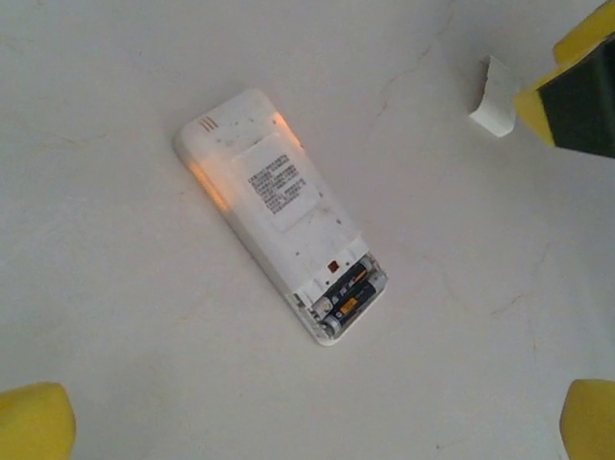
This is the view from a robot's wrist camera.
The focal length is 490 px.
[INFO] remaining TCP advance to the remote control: 14 centimetres
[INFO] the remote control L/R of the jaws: Left
